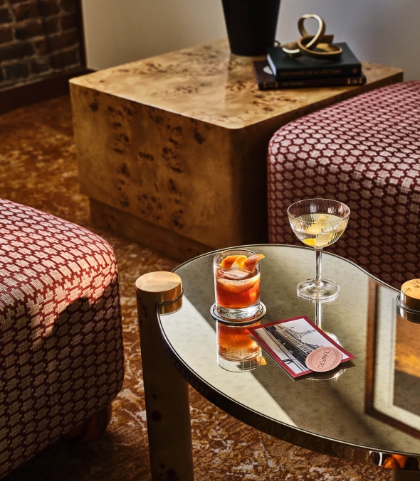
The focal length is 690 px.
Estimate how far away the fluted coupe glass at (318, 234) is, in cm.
101.7
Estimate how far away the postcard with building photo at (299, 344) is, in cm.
89.8
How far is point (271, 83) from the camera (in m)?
1.90
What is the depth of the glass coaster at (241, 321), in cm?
95.7
